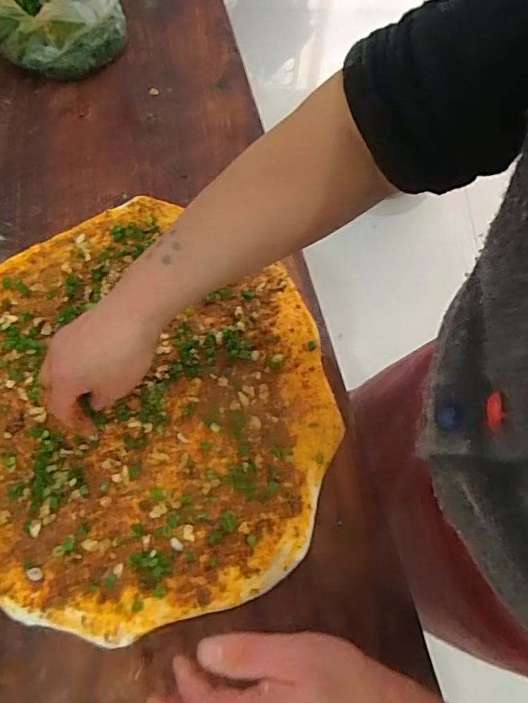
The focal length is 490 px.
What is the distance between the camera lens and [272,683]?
1.033 feet

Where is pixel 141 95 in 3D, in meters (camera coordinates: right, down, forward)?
(-0.164, -0.342, 0.613)

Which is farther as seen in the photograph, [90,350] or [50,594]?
[50,594]

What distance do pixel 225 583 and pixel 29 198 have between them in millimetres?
448

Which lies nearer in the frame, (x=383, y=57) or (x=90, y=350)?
(x=383, y=57)

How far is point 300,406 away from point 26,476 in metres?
0.248

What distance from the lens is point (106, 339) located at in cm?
34.3

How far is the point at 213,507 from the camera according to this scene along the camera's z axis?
43.2 centimetres

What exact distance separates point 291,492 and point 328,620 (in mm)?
98

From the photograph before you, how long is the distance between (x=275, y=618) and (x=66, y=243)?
40.7cm

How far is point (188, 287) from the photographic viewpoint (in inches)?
13.21

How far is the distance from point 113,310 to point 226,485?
0.615ft

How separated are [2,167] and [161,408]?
0.362 meters

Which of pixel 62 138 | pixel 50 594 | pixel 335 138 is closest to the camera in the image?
pixel 335 138

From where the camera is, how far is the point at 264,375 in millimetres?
478

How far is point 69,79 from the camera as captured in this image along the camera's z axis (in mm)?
604

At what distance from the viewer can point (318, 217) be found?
0.326 meters

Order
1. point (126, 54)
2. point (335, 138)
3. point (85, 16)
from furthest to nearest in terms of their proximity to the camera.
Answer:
point (126, 54)
point (85, 16)
point (335, 138)

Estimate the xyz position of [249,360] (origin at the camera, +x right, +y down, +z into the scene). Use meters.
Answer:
(-0.015, 0.006, 0.480)

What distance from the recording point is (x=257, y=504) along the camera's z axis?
43.5 centimetres

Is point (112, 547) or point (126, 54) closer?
point (112, 547)

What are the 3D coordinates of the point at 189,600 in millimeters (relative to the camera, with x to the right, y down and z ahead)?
(-60, 192, 407)

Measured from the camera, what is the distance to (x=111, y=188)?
0.553 meters
